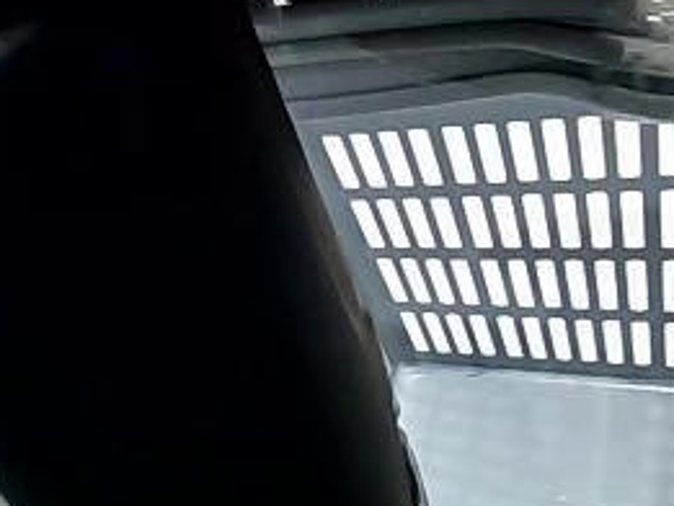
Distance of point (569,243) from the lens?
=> Approximately 34.5 centimetres.
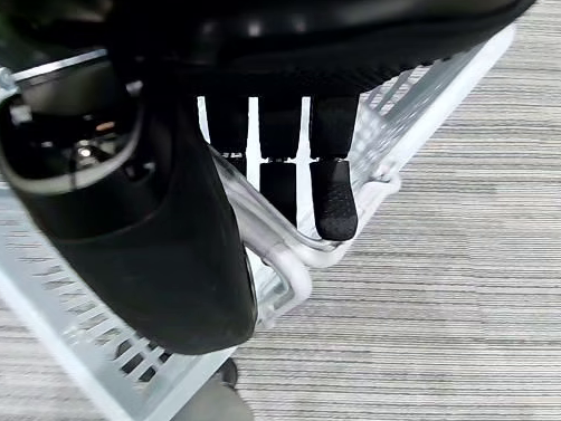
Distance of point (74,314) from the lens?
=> Approximately 26.2 centimetres.
